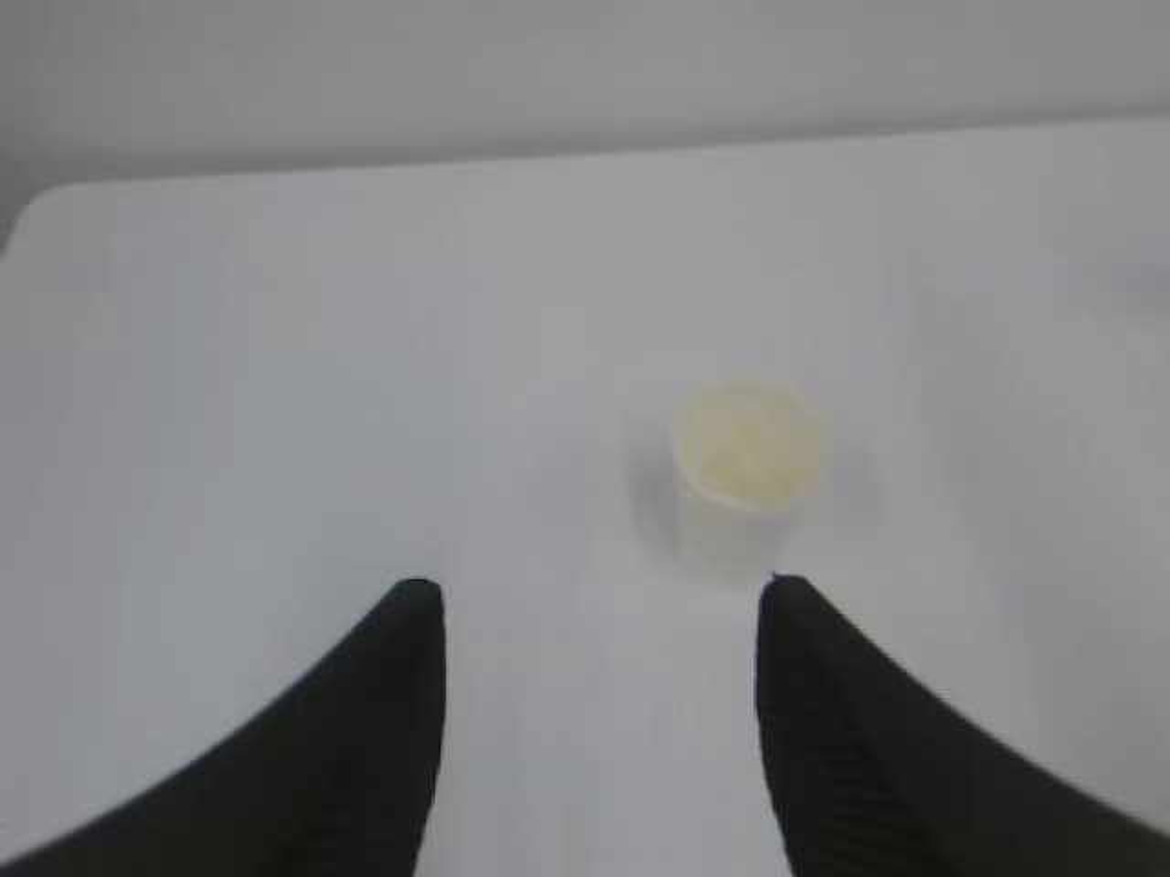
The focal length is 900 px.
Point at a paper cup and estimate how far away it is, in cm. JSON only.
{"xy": [757, 494], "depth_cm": 39.8}
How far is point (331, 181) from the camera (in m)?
0.647
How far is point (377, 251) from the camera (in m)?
0.600
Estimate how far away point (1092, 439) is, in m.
0.506
